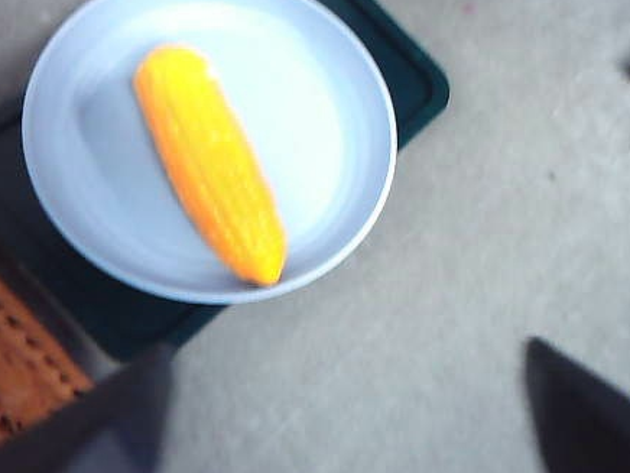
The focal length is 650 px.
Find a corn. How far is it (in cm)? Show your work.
Position in the image: (211, 165)
Edges: (154, 49), (271, 283)
Size in the image = √((271 - 154)² + (283 - 49)²) = 262 px
Real size ≈ 14.8 cm
Distance from the camera = focal length × real size / size in the image = 650 × 14.8 / 262 = 36.7 cm
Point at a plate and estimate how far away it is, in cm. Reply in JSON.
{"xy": [327, 86], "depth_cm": 41.4}
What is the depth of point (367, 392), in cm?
36.8
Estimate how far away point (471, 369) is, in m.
0.387
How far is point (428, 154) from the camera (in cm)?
42.5
